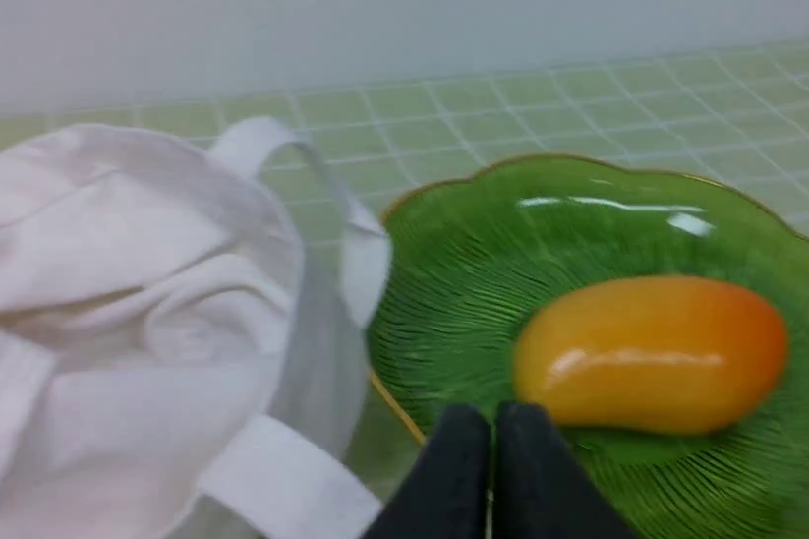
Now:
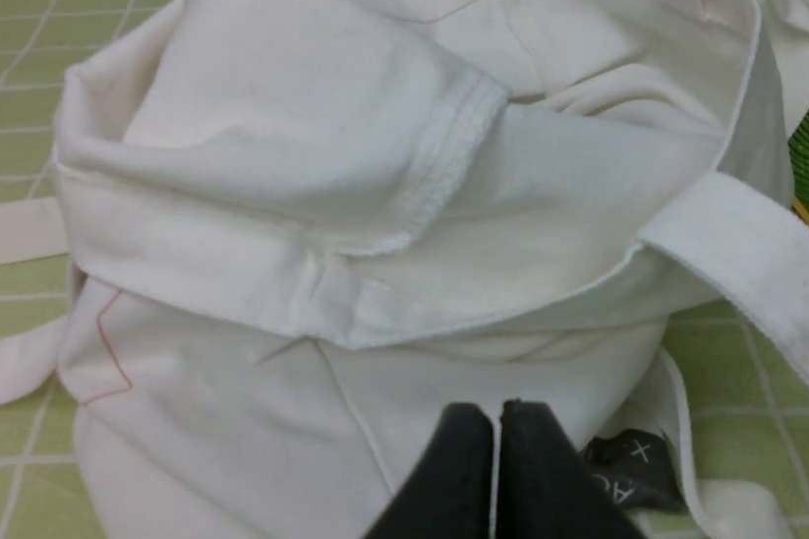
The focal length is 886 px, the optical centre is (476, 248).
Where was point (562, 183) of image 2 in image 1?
[122, 440]
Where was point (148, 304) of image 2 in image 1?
out of view
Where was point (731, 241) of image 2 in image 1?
[277, 484]
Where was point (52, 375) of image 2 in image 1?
out of view
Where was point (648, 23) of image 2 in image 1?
[230, 226]
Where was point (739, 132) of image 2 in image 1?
[290, 366]
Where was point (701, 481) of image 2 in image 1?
out of view
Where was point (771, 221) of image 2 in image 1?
[311, 460]
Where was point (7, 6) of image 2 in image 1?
out of view
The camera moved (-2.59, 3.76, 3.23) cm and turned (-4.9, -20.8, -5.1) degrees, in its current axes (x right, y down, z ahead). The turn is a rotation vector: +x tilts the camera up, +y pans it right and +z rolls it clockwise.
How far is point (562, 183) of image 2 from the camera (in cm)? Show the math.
Same point in image 1: (122, 440)
Lens distortion: small
Without the rotation = (122, 440) rotated by (4.9, 20.8, 5.1) degrees = (452, 335)
Shift in y = 335 - 183 = 152 px
Pixels from centre = 335 - 248 = 87 px
Depth = (focal length * move down - pixels from centre * move ahead) / shift = (886 * 3.76 - 87 * 3.23) / 152 = (3331.36 - 281.01) / 152 = 3050.35 / 152 = 20.1 cm
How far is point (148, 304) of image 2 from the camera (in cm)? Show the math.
Same point in image 1: out of view, so can't triangulate
Depth by eye: about 21.9 cm
